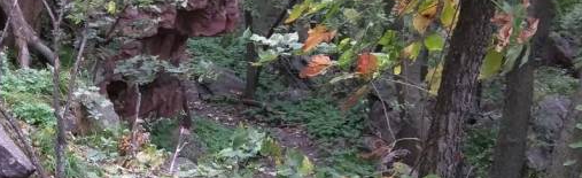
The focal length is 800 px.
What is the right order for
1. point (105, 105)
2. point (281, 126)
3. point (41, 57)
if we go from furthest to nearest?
1. point (281, 126)
2. point (41, 57)
3. point (105, 105)

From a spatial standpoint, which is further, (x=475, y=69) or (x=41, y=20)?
(x=41, y=20)

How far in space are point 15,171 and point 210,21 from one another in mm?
6705

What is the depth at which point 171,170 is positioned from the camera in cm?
358

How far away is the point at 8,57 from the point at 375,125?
756 centimetres

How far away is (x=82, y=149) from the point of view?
5576 millimetres

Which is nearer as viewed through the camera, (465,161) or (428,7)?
(428,7)

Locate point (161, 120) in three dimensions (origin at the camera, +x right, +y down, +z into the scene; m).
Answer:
(-1.80, 0.43, 11.01)

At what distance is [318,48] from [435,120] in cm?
42

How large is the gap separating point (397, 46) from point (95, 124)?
5043mm

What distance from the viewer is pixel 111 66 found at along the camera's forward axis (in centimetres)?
1013

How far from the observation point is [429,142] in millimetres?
1989

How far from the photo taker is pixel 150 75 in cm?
982

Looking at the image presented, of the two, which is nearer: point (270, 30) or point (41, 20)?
point (41, 20)

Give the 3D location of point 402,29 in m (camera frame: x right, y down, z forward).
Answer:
(0.30, -0.16, 2.21)

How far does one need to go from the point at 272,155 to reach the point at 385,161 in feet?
1.74

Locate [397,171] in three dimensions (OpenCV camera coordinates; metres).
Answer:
(0.25, 0.19, 1.90)

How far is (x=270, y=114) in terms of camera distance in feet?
51.5

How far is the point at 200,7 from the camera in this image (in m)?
10.8

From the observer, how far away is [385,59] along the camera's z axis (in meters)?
2.13

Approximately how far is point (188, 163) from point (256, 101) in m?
10.9

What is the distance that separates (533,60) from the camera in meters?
12.2

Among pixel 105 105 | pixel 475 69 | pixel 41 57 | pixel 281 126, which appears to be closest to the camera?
pixel 475 69
